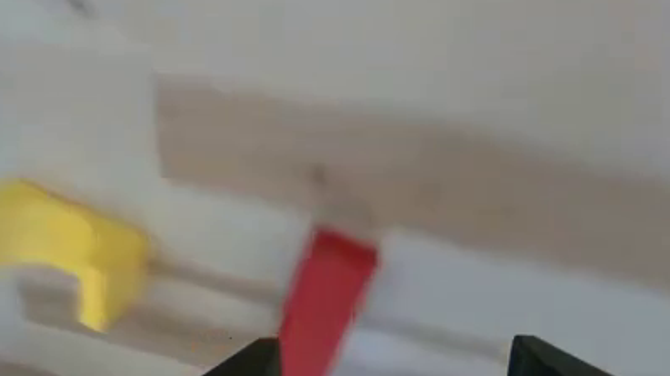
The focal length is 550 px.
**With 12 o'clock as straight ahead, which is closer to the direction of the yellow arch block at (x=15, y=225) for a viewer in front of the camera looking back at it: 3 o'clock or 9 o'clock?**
3 o'clock.

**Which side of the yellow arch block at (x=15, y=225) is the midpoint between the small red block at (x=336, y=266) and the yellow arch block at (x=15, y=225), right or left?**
Right.

